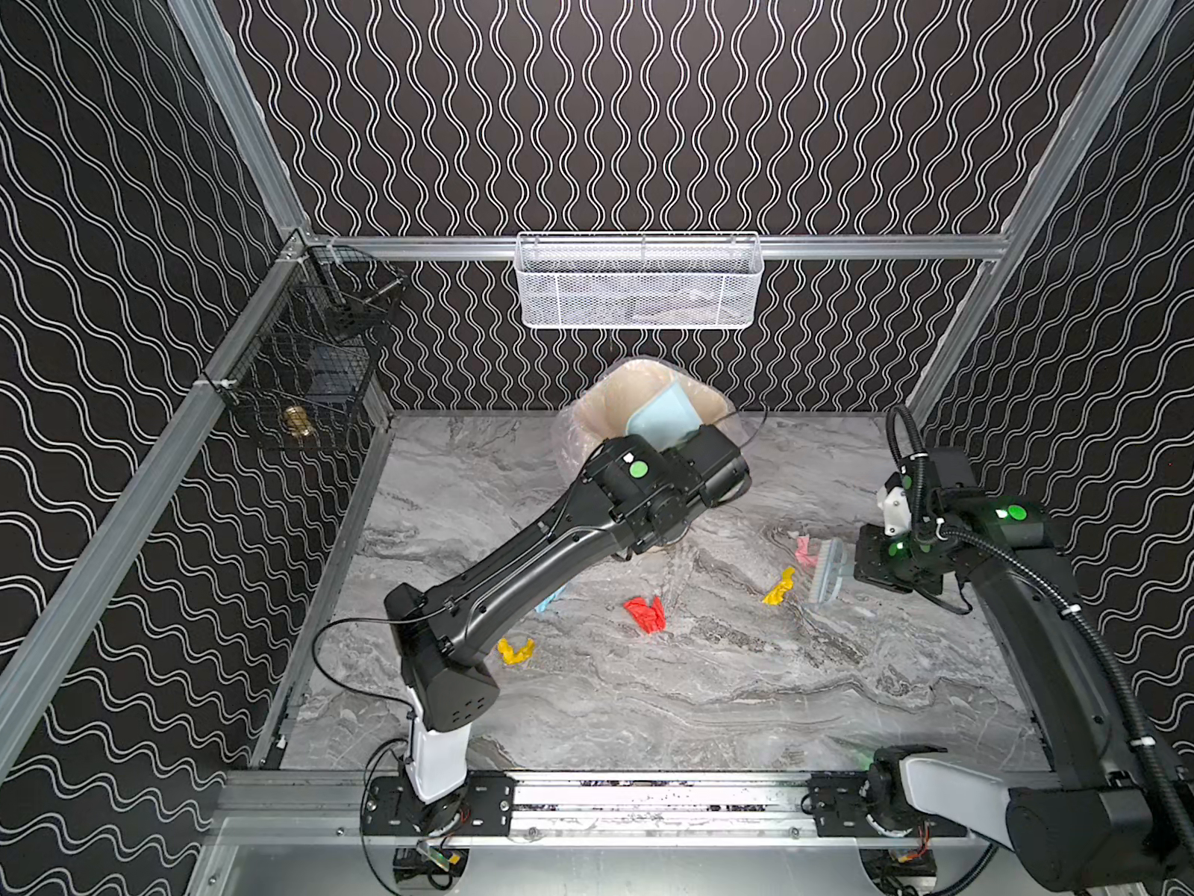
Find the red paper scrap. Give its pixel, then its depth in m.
(650, 616), 0.911 m
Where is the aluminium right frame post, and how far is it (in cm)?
(1123, 50), 72.2 cm
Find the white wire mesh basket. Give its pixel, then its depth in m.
(624, 281), 1.044 m
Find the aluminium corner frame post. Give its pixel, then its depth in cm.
(222, 62), 73.3 cm
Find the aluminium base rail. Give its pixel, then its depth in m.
(254, 808), 0.771 m
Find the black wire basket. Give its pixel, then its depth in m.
(301, 366), 0.941 m
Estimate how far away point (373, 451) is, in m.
1.23
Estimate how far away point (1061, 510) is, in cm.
83.2
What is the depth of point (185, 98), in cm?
70.6
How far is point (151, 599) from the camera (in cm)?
64.4
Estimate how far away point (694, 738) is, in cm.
81.8
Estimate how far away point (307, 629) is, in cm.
97.4
